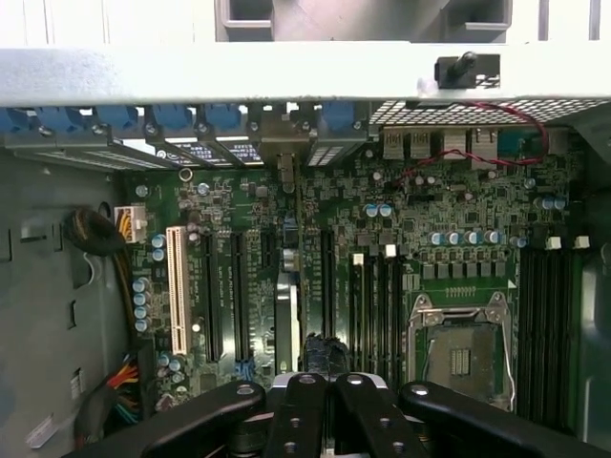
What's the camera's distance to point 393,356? 0.268 m.
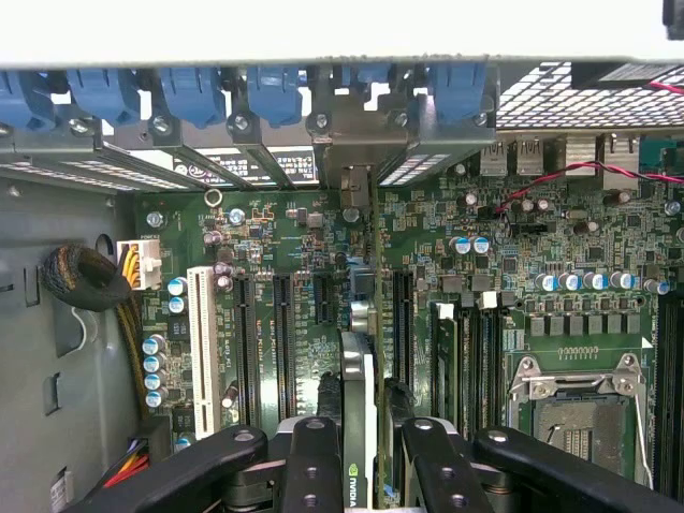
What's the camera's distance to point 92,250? 0.176 m.
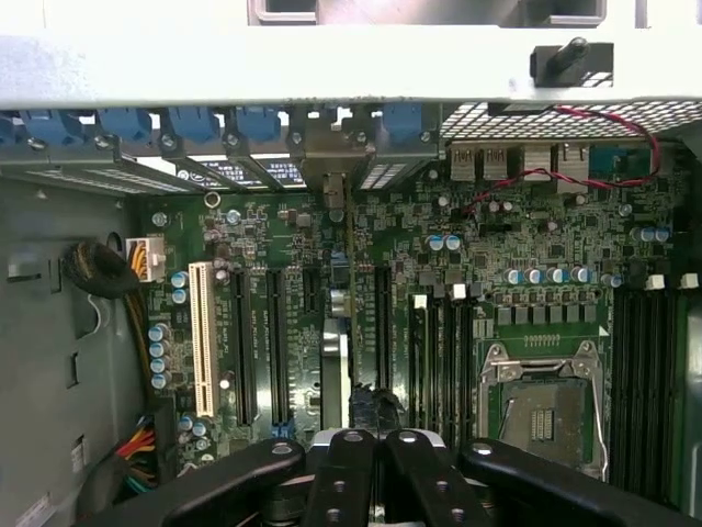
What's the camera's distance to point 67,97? 0.094 m.
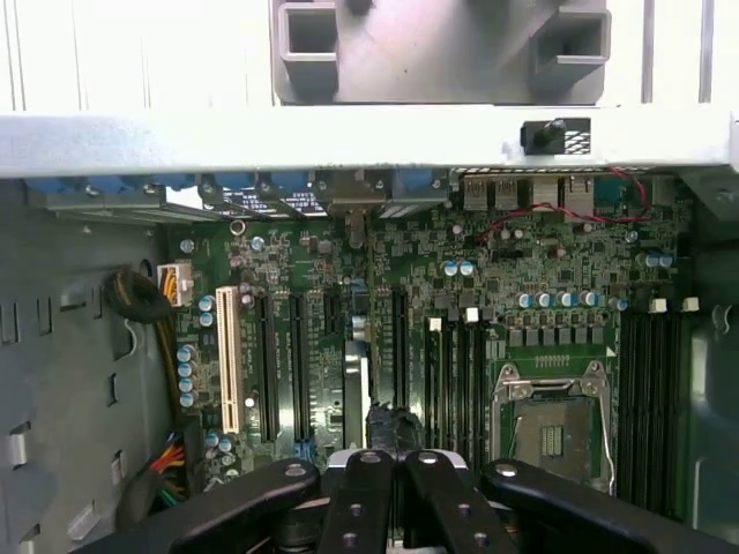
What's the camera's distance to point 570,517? 0.086 m.
